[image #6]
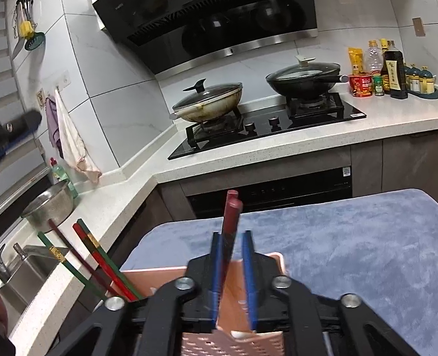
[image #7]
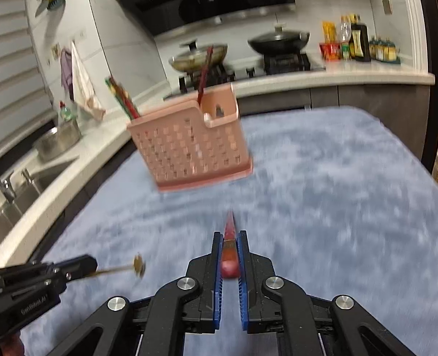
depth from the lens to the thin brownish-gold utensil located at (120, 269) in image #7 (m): 0.273
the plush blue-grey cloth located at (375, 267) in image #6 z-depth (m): 0.247
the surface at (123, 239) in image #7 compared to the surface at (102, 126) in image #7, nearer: surface at (123, 239) in image #7
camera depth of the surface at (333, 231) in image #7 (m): 0.228
